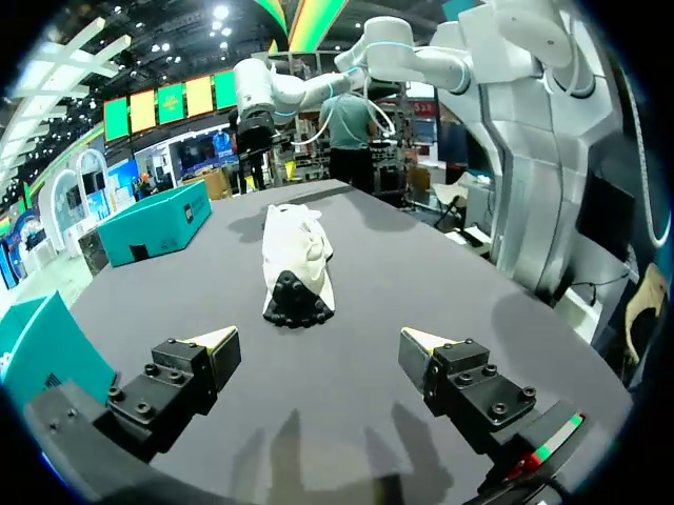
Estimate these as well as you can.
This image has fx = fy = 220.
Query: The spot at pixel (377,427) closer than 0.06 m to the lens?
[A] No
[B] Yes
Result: [A]
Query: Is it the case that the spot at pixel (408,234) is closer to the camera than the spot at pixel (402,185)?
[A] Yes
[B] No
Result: [A]
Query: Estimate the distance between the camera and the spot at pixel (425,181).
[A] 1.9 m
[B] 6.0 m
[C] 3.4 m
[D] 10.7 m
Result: [C]
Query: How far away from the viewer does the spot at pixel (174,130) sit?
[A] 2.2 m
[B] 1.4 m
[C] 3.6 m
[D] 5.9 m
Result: [C]
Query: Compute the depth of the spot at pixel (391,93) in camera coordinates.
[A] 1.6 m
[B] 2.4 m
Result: [B]
